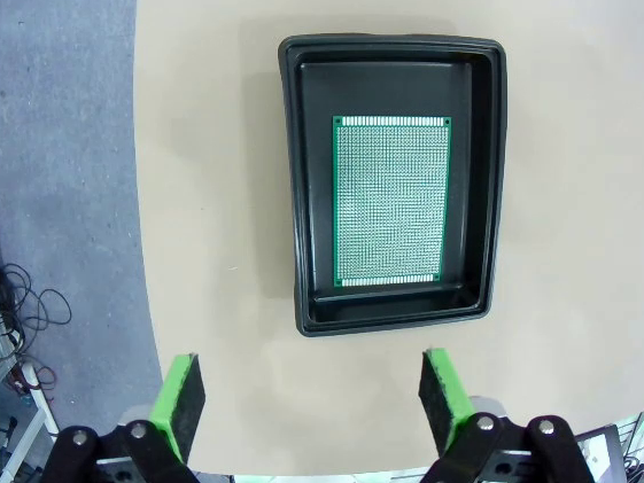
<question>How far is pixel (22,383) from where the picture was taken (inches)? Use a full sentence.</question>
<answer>Relative to the camera, pixel (22,383) sits at a depth of 52.5 inches.</answer>
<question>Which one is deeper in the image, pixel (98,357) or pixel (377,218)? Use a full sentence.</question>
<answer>Checking pixel (377,218) against pixel (98,357), the farther from the camera turns out to be pixel (98,357).</answer>
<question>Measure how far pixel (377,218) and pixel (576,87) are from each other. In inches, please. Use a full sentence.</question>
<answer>Taking depth into account, pixel (377,218) and pixel (576,87) are 7.4 inches apart.</answer>
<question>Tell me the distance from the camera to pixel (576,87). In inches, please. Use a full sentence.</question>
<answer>In camera coordinates, pixel (576,87) has a depth of 10.1 inches.</answer>
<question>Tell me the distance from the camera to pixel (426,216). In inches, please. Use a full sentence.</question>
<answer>The distance from the camera to pixel (426,216) comes out to 11.1 inches.</answer>
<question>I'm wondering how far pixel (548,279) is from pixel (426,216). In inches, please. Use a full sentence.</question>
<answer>As the crow flies, pixel (426,216) to pixel (548,279) is 5.2 inches.</answer>
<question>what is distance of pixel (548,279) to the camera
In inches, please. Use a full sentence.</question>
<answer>The picture puts pixel (548,279) at a depth of 12.3 inches.</answer>
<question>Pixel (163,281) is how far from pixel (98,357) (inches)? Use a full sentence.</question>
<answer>Pixel (98,357) and pixel (163,281) sit about 51.5 inches from each other.</answer>
